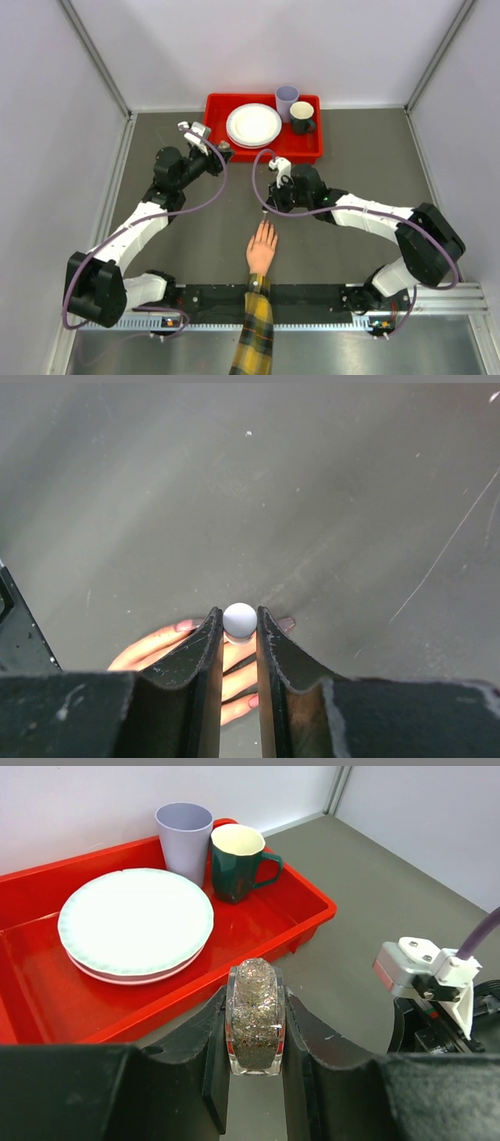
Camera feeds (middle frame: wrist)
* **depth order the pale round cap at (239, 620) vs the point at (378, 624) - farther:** point at (378, 624)
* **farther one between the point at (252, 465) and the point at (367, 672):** point at (252, 465)
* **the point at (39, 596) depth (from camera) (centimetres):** 31.9
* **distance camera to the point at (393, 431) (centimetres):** 20.4
